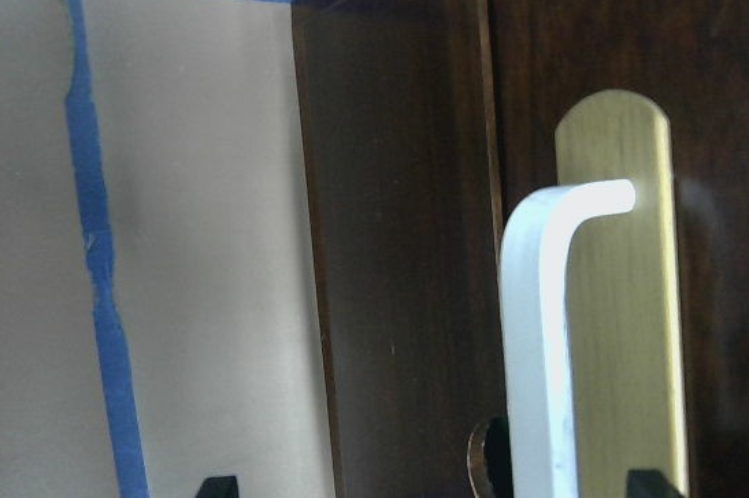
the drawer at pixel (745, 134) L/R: right
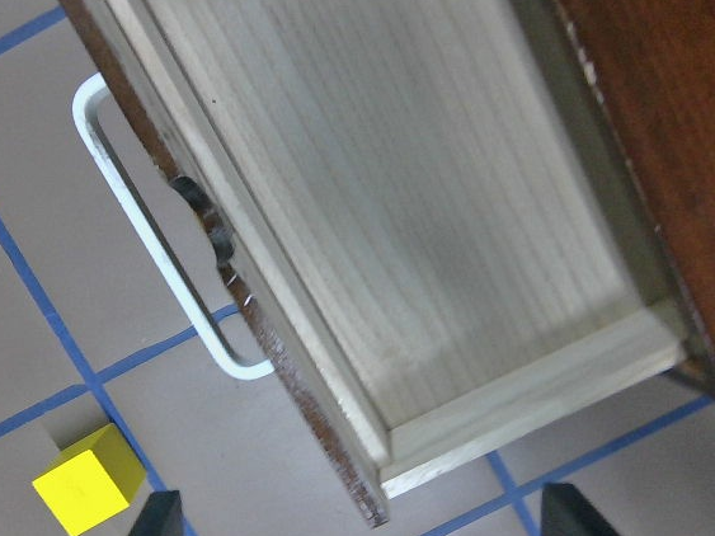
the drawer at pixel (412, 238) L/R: right
